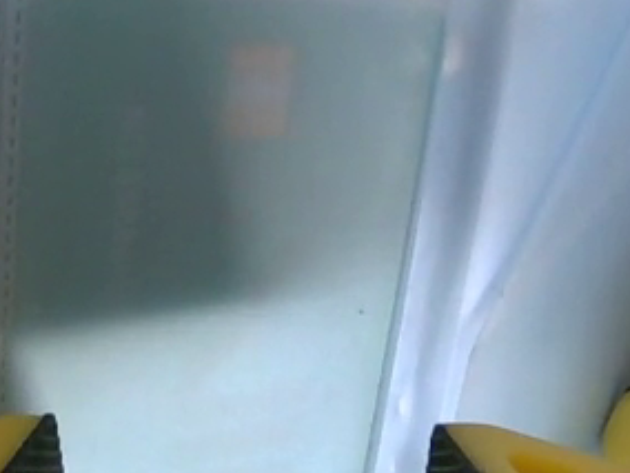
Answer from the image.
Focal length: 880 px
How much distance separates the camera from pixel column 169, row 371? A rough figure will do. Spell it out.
Ten centimetres.
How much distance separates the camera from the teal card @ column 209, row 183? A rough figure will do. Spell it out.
Ten centimetres.
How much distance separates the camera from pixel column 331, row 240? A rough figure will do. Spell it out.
Eleven centimetres.
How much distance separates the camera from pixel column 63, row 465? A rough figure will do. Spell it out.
Ten centimetres.
